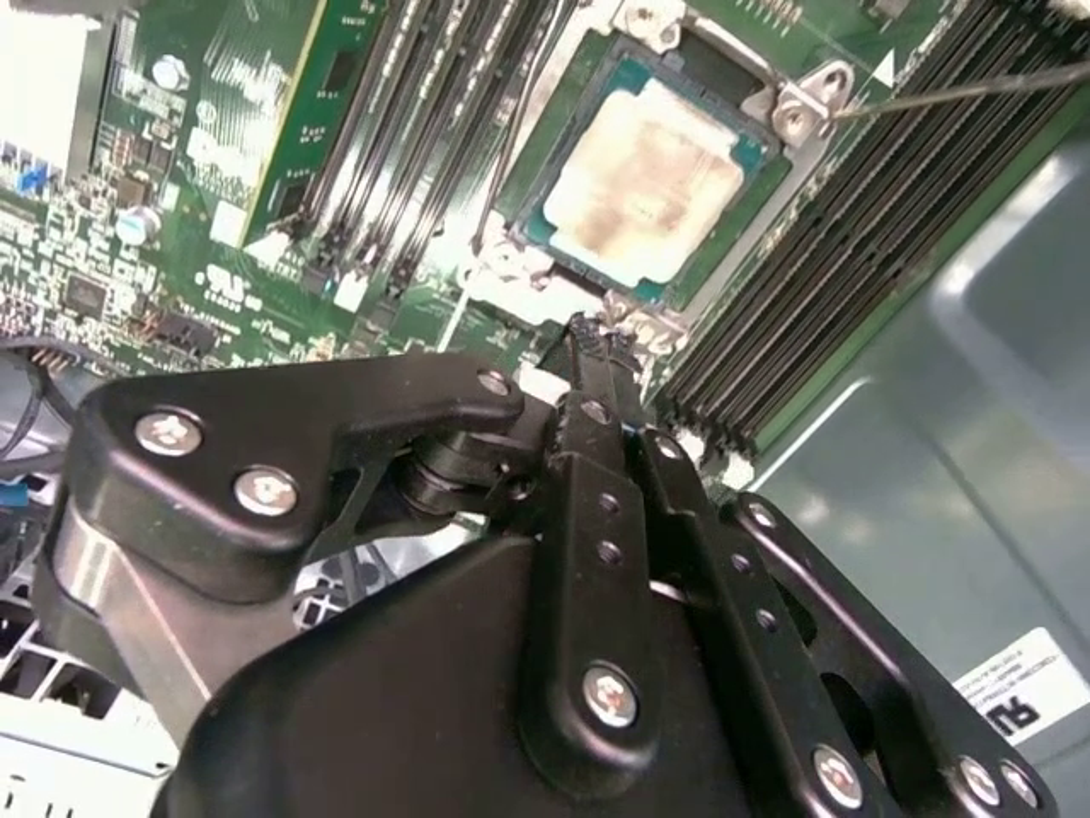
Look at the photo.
### To pick up the cpu, how wide is it across (cm)? Roughly is fine.
4 centimetres

### Give me the range from the camera to the cpu. I need it in cm. Roughly is fine.
18 centimetres

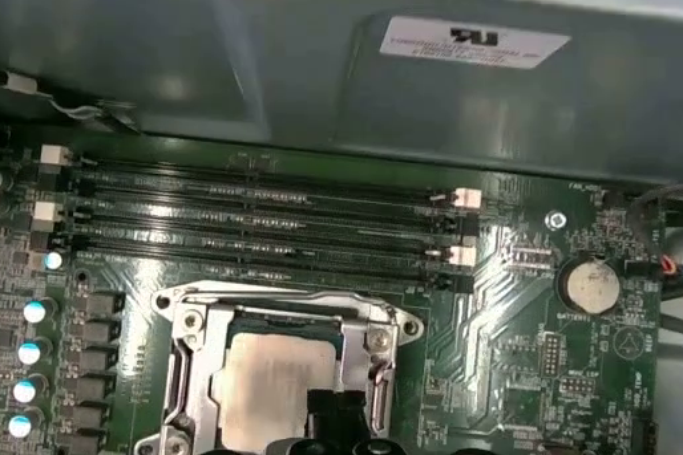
### To pick up the round silver coin battery, how wide is it across (cm)? Roughly is fine.
2 centimetres

### Give me the range from the camera to the cpu cover. I need it in cm. Roughly is fine.
19 centimetres

